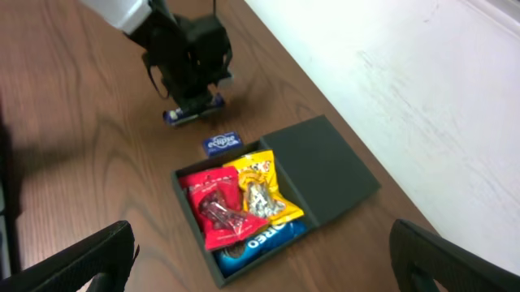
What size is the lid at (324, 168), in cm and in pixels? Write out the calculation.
Physical size: about 20.0 cm
Edge pixels: (296, 125), (350, 208)
Size in pixels = sqrt((350 - 296)^2 + (208 - 125)^2) = 99 px
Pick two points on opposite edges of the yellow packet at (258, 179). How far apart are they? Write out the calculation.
Physical size: about 14.7 cm
Edge pixels: (246, 155), (280, 223)
Size in pixels = sqrt((280 - 246)^2 + (223 - 155)^2) = 76 px
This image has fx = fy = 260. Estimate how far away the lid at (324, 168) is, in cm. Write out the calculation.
Depth = focal length * physical size / size in pixels = 260 * 20.0 / 99 = 52.5 cm
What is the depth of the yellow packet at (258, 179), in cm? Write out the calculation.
Depth = focal length * physical size / size in pixels = 260 * 14.7 / 76 = 50.3 cm
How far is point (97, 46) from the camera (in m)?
0.677
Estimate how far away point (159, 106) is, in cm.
61.6
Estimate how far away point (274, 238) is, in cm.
46.2
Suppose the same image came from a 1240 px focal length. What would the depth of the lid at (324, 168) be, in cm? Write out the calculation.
Depth = focal length * physical size / size in pixels = 1240 * 20.0 / 99 = 250.5 cm
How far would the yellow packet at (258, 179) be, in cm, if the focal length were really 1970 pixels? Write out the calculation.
Depth = focal length * physical size / size in pixels = 1970 * 14.7 / 76 = 381.0 cm
